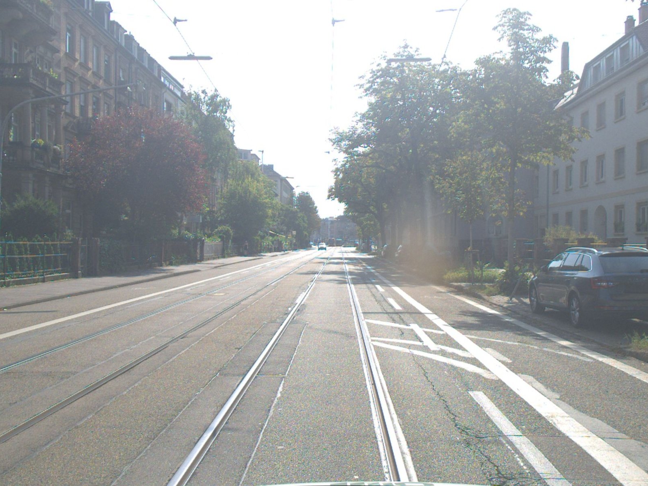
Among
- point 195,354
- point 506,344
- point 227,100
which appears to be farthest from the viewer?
point 227,100

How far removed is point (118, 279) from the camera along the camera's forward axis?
27.7 meters

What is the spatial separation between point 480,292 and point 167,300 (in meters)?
9.38

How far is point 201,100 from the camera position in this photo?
55.1 m

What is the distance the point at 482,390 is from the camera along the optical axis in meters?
6.87

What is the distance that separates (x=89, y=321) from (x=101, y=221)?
34.7m

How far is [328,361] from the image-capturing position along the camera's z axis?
872 cm

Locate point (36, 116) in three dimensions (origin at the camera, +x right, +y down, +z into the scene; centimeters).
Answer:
(-1571, -663, 3634)

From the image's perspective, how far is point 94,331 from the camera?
11.7 metres

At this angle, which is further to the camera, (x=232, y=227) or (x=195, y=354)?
(x=232, y=227)

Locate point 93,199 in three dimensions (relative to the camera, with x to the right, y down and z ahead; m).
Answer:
(-14.68, -2.66, 42.28)

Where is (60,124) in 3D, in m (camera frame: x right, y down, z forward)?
(-13.80, -5.92, 34.77)

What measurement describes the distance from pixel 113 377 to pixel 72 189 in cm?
3564

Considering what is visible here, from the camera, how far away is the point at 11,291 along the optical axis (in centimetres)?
2027

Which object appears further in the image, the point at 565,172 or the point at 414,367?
the point at 565,172

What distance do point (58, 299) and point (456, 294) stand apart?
12.0m

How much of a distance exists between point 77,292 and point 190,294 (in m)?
3.56

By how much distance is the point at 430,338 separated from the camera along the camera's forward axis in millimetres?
10523

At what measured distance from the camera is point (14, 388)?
718cm

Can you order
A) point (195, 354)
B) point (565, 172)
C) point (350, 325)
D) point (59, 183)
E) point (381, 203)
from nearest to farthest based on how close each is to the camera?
1. point (195, 354)
2. point (350, 325)
3. point (59, 183)
4. point (565, 172)
5. point (381, 203)

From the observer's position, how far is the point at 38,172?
31677mm

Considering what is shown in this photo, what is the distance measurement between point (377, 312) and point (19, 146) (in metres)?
23.2

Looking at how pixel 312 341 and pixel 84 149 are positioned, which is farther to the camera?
pixel 84 149
